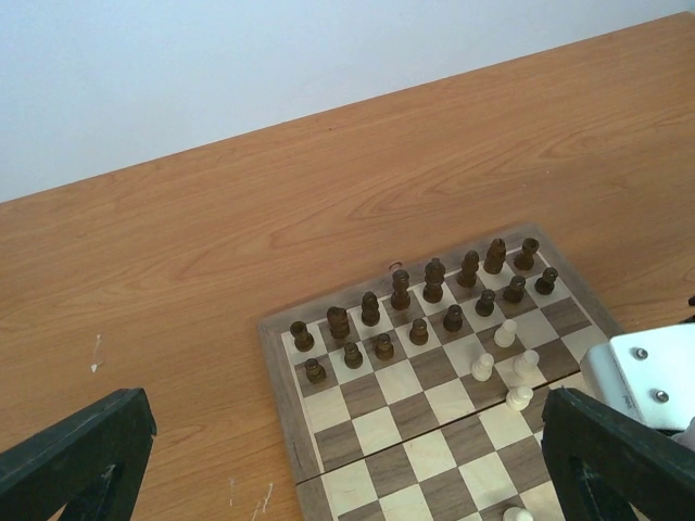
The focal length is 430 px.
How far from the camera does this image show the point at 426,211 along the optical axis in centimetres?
46.8

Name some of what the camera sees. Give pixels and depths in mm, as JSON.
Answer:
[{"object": "table", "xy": [217, 250], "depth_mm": 468}, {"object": "board", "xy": [417, 418], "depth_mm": 323}]

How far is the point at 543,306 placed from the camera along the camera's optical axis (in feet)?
1.193

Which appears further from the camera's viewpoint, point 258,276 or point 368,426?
point 258,276

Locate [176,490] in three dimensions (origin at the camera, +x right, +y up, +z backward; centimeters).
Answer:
(-13.3, -18.1, -33.5)

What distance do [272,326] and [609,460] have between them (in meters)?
0.332

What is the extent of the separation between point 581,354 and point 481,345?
7.8 centimetres

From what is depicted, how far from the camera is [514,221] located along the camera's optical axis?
17.63 inches

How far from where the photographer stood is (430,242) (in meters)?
0.444

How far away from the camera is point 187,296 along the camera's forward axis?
43.8cm

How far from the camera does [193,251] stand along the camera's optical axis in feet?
1.546

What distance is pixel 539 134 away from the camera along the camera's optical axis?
0.518 metres

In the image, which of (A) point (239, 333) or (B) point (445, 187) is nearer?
(A) point (239, 333)

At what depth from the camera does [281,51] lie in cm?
50.7

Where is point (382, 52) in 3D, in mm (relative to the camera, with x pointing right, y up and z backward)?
(51, 271, -545)

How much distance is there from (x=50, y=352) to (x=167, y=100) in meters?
0.312

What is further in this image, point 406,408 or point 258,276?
point 258,276

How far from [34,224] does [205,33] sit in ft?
1.039
